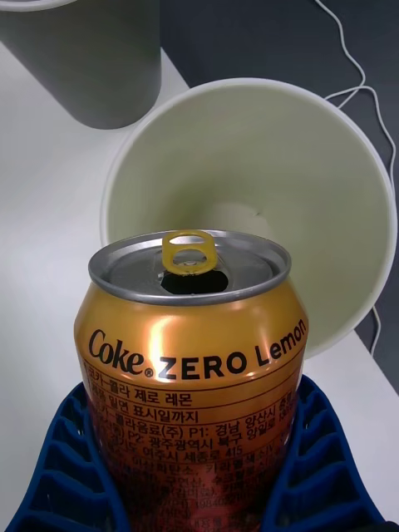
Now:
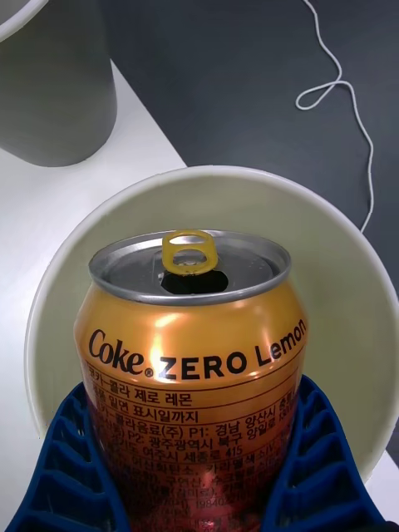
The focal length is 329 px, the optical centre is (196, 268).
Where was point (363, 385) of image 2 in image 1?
[365, 261]
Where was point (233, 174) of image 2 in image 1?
[262, 85]
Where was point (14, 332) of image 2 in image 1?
[65, 268]
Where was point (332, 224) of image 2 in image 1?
[339, 126]
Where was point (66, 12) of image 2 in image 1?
out of view
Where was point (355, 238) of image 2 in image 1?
[357, 135]
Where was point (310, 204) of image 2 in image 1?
[322, 110]
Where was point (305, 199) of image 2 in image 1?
[318, 105]
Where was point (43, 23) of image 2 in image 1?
out of view
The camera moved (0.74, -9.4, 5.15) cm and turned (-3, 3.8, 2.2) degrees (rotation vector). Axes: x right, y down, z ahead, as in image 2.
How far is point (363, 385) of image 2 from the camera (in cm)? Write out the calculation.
Same point in image 1: (365, 261)
Lens distortion: small
Without the rotation = (365, 261) rotated by (3, -3.8, -2.2) degrees = (338, 238)
Parallax in y = 238 - 385 = -147 px
Pixels from centre = 238 - 268 = -30 px
Depth = (focal length * move down - pixels from centre * move ahead) / parallax = (329 * (-9.4) - (-30) * 5.15) / (-147) = (-3092.6 - (-154.5)) / (-147) = -2938.1 / (-147) = 20.0 cm
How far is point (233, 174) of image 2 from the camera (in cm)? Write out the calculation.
Same point in image 1: (262, 85)
Lens distortion: small
Without the rotation = (262, 85) rotated by (3, -3.8, -2.2) degrees = (234, 62)
Parallax in y = 62 - 174 = -112 px
Pixels from centre = 62 - 268 = -206 px
Depth = (focal length * move down - pixels from centre * move ahead) / parallax = (329 * (-9.4) - (-206) * 5.15) / (-112) = (-3092.6 - (-1060.9)) / (-112) = -2031.7 / (-112) = 18.1 cm
